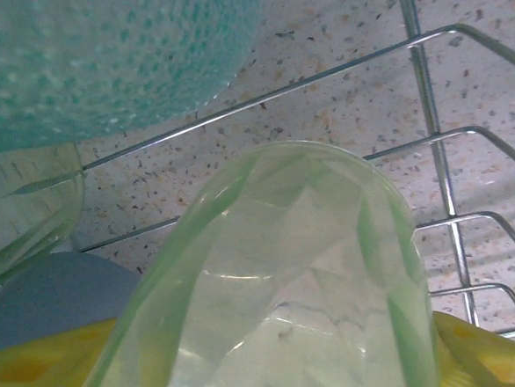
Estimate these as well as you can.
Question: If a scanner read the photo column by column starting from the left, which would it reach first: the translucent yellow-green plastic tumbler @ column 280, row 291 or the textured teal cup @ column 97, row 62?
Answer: The textured teal cup

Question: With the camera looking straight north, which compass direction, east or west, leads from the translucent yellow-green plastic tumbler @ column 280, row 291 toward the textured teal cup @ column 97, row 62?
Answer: West

